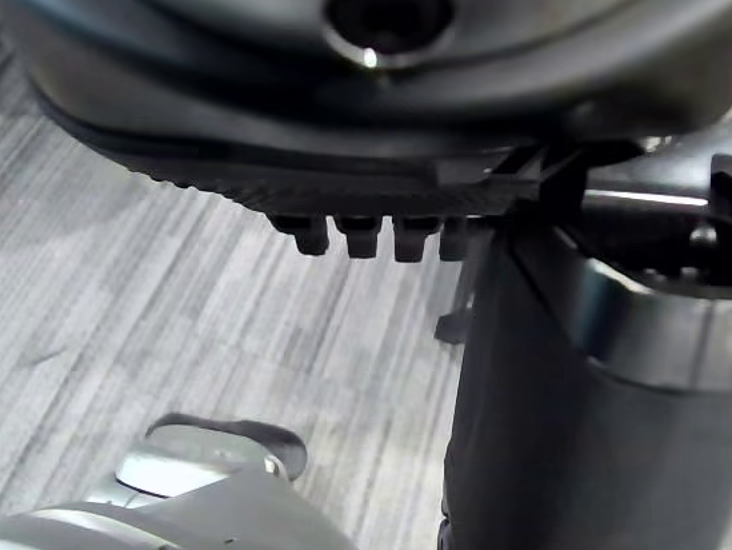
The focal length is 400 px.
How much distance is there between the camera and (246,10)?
0.042 meters

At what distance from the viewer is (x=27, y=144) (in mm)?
582

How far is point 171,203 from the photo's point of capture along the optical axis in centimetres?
60.8

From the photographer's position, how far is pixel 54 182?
1.904 ft

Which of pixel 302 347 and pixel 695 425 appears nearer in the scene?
pixel 695 425

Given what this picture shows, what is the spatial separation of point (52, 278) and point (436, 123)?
0.664m

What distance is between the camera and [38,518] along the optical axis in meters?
0.149

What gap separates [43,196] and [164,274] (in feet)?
0.623

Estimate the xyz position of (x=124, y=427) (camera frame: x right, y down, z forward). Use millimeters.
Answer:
(-318, 203, 538)

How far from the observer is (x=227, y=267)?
0.606 meters

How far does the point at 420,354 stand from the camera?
2.145 feet

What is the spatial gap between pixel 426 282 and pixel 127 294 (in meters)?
0.449

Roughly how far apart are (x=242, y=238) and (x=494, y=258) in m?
0.595

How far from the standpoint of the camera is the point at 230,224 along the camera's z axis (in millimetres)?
620

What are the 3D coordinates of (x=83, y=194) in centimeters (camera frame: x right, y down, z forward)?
(-39.7, -11.3, 58.5)

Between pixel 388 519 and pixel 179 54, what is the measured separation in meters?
0.677

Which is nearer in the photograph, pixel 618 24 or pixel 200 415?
pixel 618 24

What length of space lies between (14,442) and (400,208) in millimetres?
657

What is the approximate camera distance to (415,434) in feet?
2.057

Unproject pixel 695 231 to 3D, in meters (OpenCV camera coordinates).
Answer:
(0.044, -0.006, 0.051)

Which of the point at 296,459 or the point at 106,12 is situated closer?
the point at 106,12
